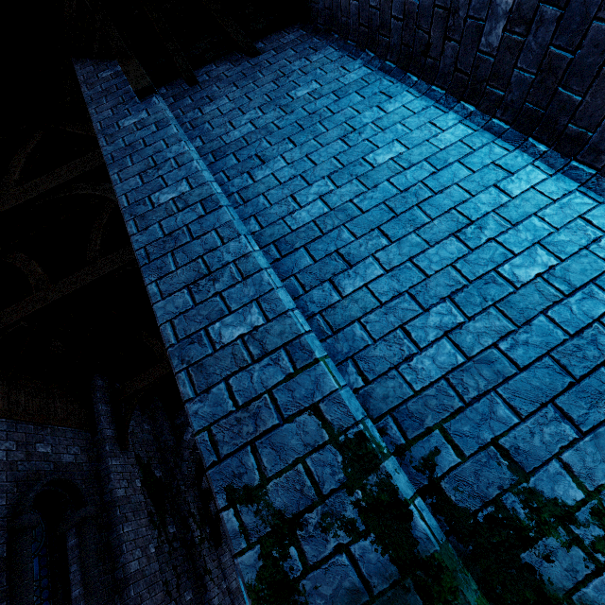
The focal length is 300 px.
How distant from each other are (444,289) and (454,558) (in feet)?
4.70

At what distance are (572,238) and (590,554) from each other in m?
1.81

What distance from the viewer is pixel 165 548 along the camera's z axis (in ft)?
25.8

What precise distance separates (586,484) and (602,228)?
166 cm

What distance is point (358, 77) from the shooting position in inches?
137

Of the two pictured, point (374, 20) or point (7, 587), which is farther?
point (7, 587)

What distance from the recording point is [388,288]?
2.12 meters

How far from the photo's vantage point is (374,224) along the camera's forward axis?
2.41m

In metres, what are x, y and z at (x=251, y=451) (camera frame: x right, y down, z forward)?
(-0.25, 0.73, 1.49)

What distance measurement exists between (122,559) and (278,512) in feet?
24.7

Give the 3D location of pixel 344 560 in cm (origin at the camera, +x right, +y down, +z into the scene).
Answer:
(17, 105, 124)

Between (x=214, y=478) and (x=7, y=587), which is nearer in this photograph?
(x=214, y=478)

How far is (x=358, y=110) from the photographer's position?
3.18 m

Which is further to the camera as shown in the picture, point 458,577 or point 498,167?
point 498,167

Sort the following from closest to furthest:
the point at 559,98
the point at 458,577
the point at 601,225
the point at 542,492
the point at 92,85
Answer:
the point at 458,577
the point at 542,492
the point at 601,225
the point at 559,98
the point at 92,85

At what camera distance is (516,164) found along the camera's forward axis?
8.07 feet

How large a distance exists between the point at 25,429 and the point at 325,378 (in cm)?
753

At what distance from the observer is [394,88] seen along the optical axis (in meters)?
3.26

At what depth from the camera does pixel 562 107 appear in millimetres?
2242

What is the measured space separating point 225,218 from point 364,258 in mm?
1100

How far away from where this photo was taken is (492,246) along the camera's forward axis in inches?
84.3

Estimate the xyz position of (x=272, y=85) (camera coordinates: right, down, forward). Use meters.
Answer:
(-0.37, -2.67, 3.72)

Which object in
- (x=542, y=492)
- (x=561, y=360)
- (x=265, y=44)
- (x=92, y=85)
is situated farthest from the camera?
(x=265, y=44)
